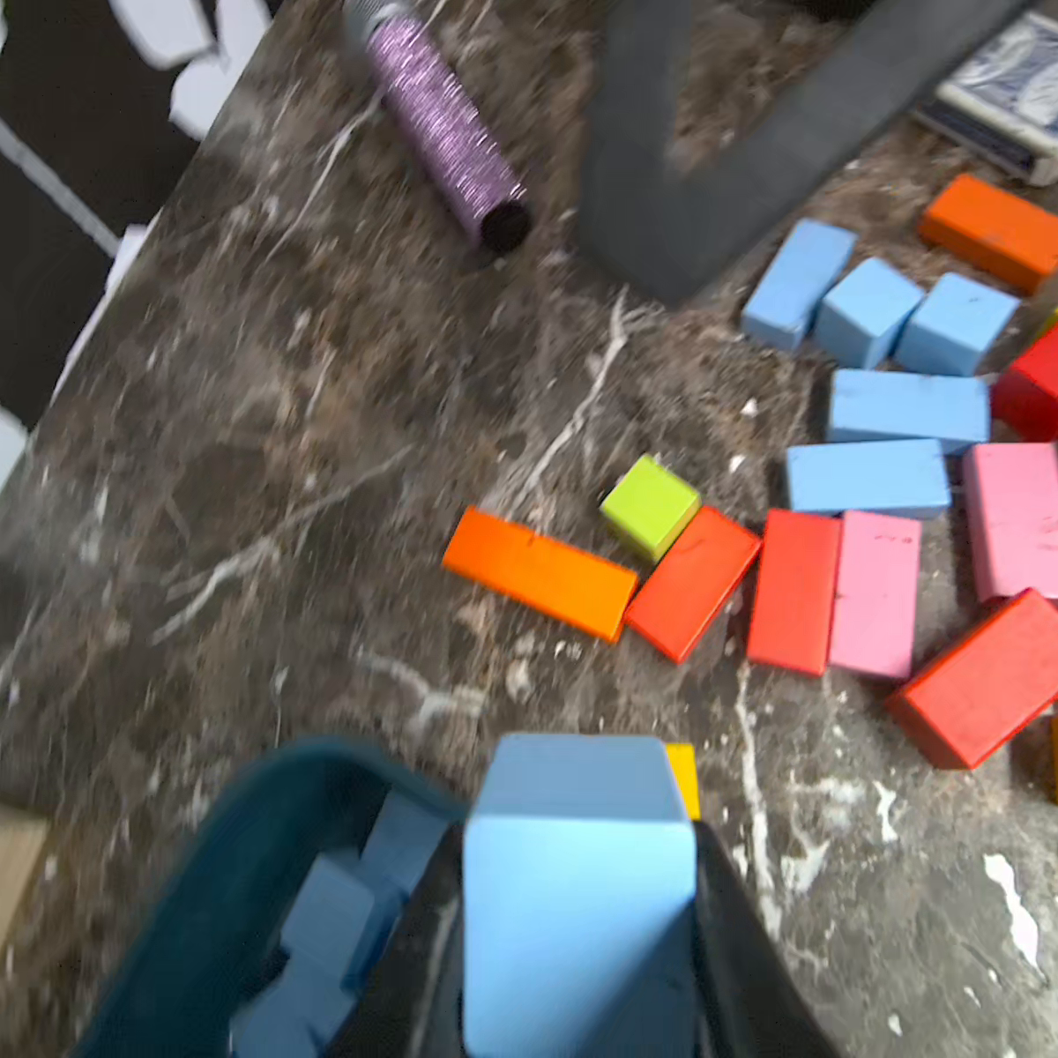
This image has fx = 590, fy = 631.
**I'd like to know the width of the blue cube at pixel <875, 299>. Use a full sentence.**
Edge to edge, the blue cube at pixel <875, 299> spans 3.5 cm.

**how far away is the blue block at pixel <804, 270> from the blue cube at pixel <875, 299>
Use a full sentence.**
As the crow flies, the blue cube at pixel <875, 299> to the blue block at pixel <804, 270> is 4.3 cm.

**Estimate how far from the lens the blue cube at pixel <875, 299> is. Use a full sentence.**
The blue cube at pixel <875, 299> sits 26.0 cm from the camera.

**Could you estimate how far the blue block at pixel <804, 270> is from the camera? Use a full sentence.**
The distance from the camera to the blue block at pixel <804, 270> is 29.0 cm.

